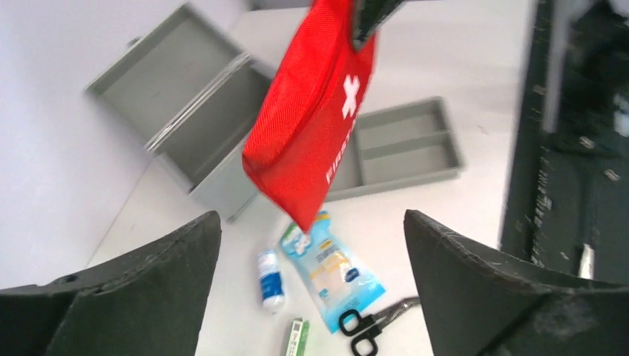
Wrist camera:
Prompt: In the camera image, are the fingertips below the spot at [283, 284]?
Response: no

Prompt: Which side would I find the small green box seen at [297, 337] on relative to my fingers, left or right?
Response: left

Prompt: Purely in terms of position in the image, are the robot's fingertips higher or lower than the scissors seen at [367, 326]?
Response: higher

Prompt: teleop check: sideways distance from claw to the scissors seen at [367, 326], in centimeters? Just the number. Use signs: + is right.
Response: 6.9

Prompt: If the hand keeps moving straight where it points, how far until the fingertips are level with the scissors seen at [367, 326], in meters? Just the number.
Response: 0.037

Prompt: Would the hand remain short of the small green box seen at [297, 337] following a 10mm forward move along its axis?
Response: yes

